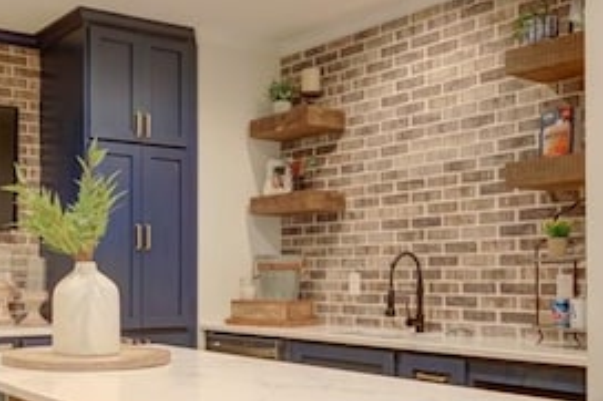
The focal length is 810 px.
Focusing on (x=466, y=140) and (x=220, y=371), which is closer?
(x=220, y=371)

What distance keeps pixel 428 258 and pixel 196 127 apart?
1.60m

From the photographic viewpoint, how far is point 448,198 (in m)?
4.43

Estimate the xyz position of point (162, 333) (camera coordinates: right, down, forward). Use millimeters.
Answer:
(-823, 792, 4730)

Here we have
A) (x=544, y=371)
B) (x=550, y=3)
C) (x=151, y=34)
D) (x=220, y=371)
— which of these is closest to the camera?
(x=220, y=371)

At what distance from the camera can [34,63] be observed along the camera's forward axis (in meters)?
4.94

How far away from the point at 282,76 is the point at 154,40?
99cm

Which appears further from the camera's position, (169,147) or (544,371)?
(169,147)

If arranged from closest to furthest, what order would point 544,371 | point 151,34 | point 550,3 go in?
point 544,371, point 550,3, point 151,34

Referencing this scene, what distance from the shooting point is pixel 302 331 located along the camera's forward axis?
14.1 feet

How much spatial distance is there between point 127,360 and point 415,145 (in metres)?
2.60

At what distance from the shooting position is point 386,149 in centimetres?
476

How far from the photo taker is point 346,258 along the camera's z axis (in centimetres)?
490

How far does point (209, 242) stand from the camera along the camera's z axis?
5024 millimetres

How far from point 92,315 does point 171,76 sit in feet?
8.79

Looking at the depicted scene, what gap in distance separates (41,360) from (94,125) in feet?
7.72

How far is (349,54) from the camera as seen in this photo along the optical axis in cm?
501

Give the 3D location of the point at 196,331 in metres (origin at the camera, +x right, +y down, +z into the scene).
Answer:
(-0.65, 0.80, 4.90)

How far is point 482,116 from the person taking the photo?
4.33m

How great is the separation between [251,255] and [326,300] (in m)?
0.59

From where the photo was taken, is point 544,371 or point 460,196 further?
point 460,196

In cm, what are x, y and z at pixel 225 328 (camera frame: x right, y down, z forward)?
(-45, 76, 473)

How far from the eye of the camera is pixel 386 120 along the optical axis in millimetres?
4779
